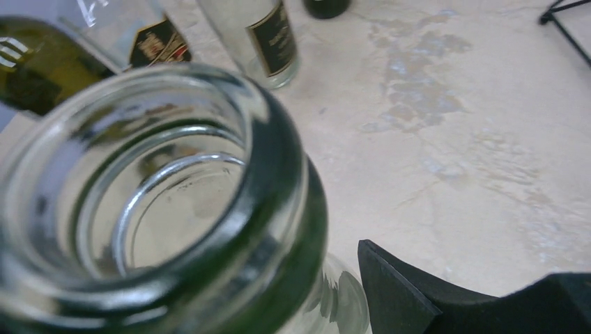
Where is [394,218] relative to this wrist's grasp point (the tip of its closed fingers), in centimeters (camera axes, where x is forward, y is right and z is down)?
(17.0, 10.0, 1.4)

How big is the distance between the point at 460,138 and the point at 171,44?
1.016ft

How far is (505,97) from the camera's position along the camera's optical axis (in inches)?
13.13

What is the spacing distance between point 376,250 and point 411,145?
24.5 centimetres

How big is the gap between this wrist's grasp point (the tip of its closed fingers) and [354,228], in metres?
0.187

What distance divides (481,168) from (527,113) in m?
0.082

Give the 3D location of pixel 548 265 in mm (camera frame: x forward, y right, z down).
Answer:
(274, 227, 87)

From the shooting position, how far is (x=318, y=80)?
39.3cm

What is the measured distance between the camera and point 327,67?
0.397m

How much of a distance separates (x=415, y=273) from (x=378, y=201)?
237 millimetres

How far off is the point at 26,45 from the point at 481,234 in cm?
40.9

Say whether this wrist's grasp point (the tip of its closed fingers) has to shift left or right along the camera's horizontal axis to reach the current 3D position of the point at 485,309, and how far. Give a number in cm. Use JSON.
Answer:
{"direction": "right", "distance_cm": 3.2}

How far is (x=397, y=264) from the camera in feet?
0.338

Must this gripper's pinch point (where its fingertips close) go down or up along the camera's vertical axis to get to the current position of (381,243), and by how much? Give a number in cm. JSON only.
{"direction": "down", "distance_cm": 3.9}

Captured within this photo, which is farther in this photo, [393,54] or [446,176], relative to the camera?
[393,54]

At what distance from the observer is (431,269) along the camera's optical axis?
0.294 m

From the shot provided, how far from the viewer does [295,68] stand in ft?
1.288

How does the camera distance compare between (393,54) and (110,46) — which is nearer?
(110,46)

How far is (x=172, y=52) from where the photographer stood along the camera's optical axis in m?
0.283

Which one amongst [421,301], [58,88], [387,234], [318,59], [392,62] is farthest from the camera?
[318,59]

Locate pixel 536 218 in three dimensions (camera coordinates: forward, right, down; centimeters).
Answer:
(28.8, 22.7, 4.6)

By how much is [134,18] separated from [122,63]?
39 mm

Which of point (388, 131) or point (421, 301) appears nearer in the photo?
point (421, 301)

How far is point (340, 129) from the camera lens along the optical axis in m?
0.363

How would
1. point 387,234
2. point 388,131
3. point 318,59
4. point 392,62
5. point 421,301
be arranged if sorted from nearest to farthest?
point 421,301, point 387,234, point 388,131, point 392,62, point 318,59

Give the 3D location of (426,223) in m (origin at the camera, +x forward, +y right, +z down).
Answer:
(0.308, 0.129, 0.054)

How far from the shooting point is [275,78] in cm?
37.6
